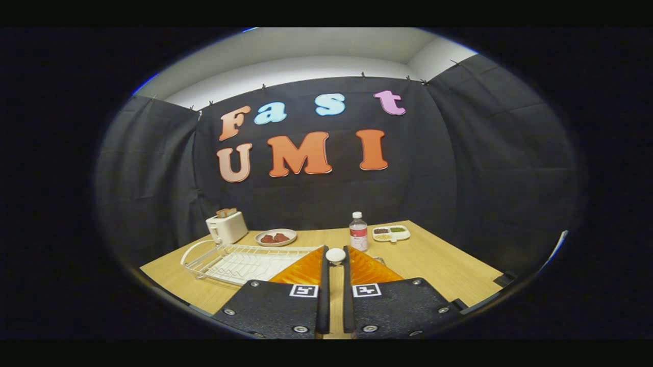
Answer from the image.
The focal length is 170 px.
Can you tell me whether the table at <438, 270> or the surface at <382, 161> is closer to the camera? It looks like the table at <438, 270> is nearer.
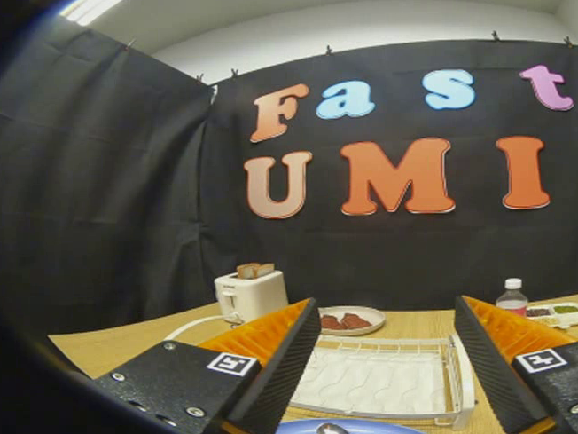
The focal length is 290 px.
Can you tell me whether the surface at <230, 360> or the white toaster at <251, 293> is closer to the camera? It looks like the surface at <230, 360> is nearer.
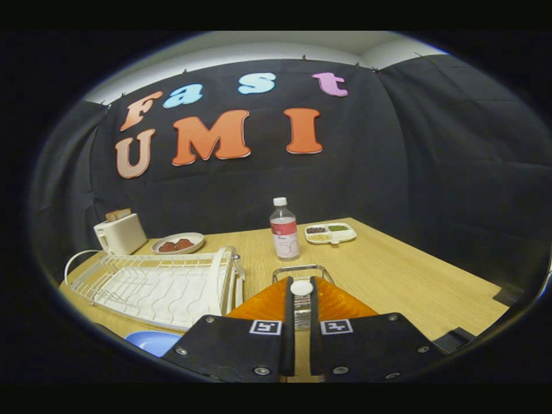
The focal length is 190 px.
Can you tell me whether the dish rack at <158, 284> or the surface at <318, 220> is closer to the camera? It looks like the dish rack at <158, 284> is nearer.
